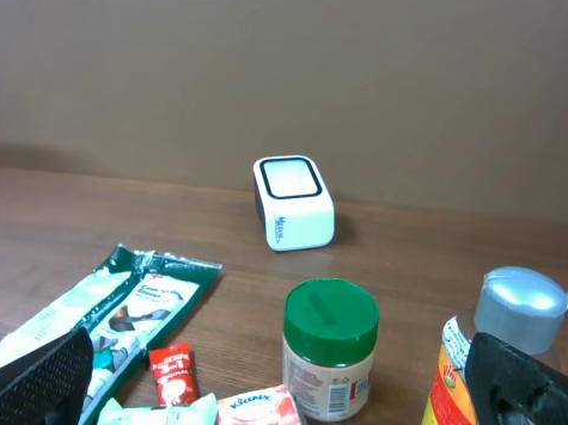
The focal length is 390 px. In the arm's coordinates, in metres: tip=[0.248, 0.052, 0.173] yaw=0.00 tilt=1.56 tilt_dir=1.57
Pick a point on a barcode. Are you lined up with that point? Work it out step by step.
Barcode: at (340, 389)
Going straight down, the gripper lands: below the image
Error right in the image ≈ 0.043 m
Error up in the image ≈ 0.113 m
Image right, in the arm's axes = (cos(yaw), sin(yaw)) = (cos(0.00), sin(0.00)) = (1.000, 0.000)
Image up, in the arm's axes = (-sin(yaw), cos(yaw)) = (0.000, 1.000)
Move = error right · image right + error up · image up = 0.043 · (1.000, 0.000) + 0.113 · (0.000, 1.000) = (0.043, 0.113) m
Target = tip + move = (0.248, 0.052) + (0.043, 0.113) = (0.291, 0.165) m
Distance to move = √(0.043² + 0.113²) = 0.121 m
Lined up (within 0.02 m)? 0.121 ≥ 0.02, so no
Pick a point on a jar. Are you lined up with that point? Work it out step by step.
Jar: at (333, 310)
Going straight down, the gripper lands: below the image
Error right in the image ≈ 0.038 m
Error up in the image ≈ 0.141 m
Image right, in the arm's axes = (cos(yaw), sin(yaw)) = (cos(0.00), sin(0.00)) = (1.000, 0.000)
Image up, in the arm's axes = (-sin(yaw), cos(yaw)) = (0.000, 1.000)
Move = error right · image right + error up · image up = 0.038 · (1.000, 0.000) + 0.141 · (0.000, 1.000) = (0.038, 0.141) m
Target = tip + move = (0.248, 0.052) + (0.038, 0.141) = (0.286, 0.193) m
Distance to move = √(0.038² + 0.141²) = 0.146 m
Lined up (within 0.02 m)? 0.146 ≥ 0.02, so no
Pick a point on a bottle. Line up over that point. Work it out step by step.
Bottle: at (524, 305)
Going straight down, the gripper lands: below the image
Error right in the image ≈ 0.109 m
Error up in the image ≈ 0.066 m
Image right, in the arm's axes = (cos(yaw), sin(yaw)) = (cos(0.00), sin(0.00)) = (1.000, 0.000)
Image up, in the arm's axes = (-sin(yaw), cos(yaw)) = (0.000, 1.000)
Move = error right · image right + error up · image up = 0.109 · (1.000, 0.000) + 0.066 · (0.000, 1.000) = (0.109, 0.066) m
Target = tip + move = (0.248, 0.052) + (0.109, 0.066) = (0.357, 0.118) m
Distance to move = √(0.109² + 0.066²) = 0.127 m
Lined up to begin with (within 0.02 m)? 0.127 ≥ 0.02, so no
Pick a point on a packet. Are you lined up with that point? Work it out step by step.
Packet: at (170, 359)
Going straight down, the gripper lands: below the image
Error right in the image ≈ -0.088 m
Error up in the image ≈ 0.164 m
Image right, in the arm's axes = (cos(yaw), sin(yaw)) = (cos(0.00), sin(0.00)) = (1.000, 0.000)
Image up, in the arm's axes = (-sin(yaw), cos(yaw)) = (0.000, 1.000)
Move = error right · image right + error up · image up = -0.088 · (1.000, 0.000) + 0.164 · (0.000, 1.000) = (-0.088, 0.164) m
Target = tip + move = (0.248, 0.052) + (-0.088, 0.164) = (0.160, 0.216) m
Distance to move = √((-0.088)² + 0.164²) = 0.186 m
Lined up (within 0.02 m)? 0.186 ≥ 0.02, so no
